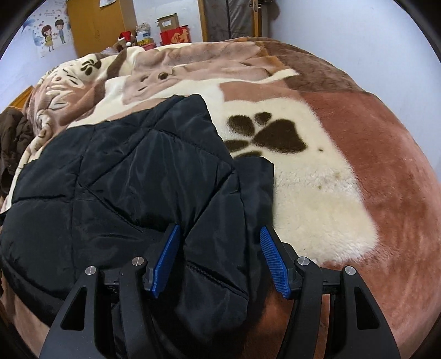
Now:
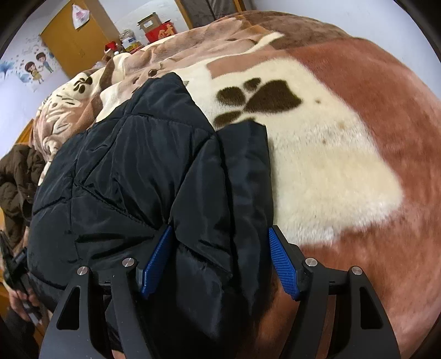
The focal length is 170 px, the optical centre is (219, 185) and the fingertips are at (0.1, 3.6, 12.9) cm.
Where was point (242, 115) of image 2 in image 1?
[250, 146]
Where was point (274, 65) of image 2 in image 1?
[285, 103]
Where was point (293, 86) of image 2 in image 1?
[300, 130]
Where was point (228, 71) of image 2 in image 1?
[241, 97]
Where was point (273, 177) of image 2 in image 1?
[273, 210]
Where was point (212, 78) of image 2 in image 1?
[225, 100]
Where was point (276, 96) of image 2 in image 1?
[283, 135]
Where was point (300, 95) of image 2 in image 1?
[305, 140]
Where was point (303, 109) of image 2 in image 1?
[306, 154]
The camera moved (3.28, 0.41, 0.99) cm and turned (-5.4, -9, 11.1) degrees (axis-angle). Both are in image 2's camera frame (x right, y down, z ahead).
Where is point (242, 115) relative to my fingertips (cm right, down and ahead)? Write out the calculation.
In image 1: (250, 146)
Lens distortion: small
Corrected for the turn = (250, 146) rotated by (5.4, 9, -11.1) degrees = (269, 118)
Shift in x = 269 − 242 = 27 px
Pixels from centre = 269 − 219 = 50 px
Depth = (focal length × move right − pixels from centre × move ahead) / shift = (170 × 3.28 − 50 × 0.99) / 27 = (557.6 − 49.5) / 27 = 508.1 / 27 = 18.8 cm
Right of the camera ≈ 2.7 cm
Down from the camera ≈ -8.3 cm
From the fingertips = (right, down, depth) − fingertips = (2.7, -8.3, 18.8) − (0.1, 3.6, 12.9) = (2.6, -11.9, 5.9) cm
Between the fingers? no
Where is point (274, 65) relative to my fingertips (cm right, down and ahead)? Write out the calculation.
In image 1: (285, 103)
Lens distortion: too large to triangulate
Depth by eye ≈ 20.6 cm
Right of the camera ≈ 8.5 cm
Down from the camera ≈ -18.8 cm
From the fingertips = (right, down, depth) − fingertips = (8.5, -18.8, 20.6) − (0.1, 3.6, 12.9) = (8.4, -22.4, 7.7) cm
Between the fingers? no
